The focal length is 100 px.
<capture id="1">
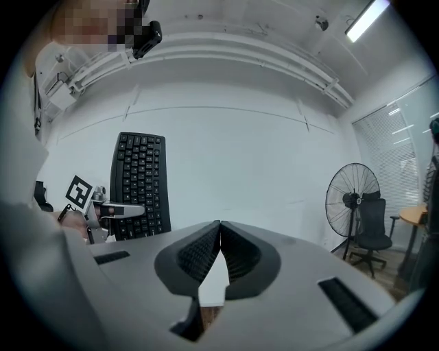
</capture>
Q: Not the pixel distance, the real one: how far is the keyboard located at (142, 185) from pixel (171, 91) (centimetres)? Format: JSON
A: {"estimate_cm": 134.1}
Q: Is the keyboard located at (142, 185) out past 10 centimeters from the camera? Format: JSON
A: {"estimate": true}
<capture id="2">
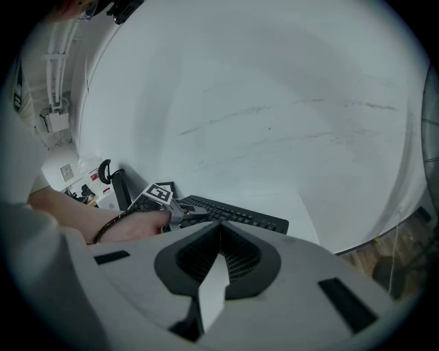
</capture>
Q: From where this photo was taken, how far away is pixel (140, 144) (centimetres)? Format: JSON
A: {"estimate_cm": 46.8}
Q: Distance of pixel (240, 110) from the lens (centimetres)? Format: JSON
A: {"estimate_cm": 29.0}
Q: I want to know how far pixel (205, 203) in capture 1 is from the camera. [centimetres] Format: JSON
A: {"estimate_cm": 86.9}
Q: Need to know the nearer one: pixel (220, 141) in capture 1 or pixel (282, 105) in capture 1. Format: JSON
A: {"estimate": "pixel (220, 141) in capture 1"}
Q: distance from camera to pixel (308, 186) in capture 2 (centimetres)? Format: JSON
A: {"estimate_cm": 32.5}
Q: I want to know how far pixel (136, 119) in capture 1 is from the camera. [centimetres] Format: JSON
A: {"estimate_cm": 90.3}
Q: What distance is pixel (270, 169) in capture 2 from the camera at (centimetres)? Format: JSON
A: {"estimate_cm": 34.5}
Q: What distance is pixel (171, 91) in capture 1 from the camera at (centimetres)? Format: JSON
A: {"estimate_cm": 100.7}
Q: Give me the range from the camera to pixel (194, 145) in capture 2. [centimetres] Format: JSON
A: {"estimate_cm": 38.7}
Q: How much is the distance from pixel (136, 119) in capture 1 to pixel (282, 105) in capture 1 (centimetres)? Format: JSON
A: {"estimate_cm": 186.4}
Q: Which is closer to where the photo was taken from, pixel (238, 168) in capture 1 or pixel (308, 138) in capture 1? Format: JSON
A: {"estimate": "pixel (238, 168) in capture 1"}
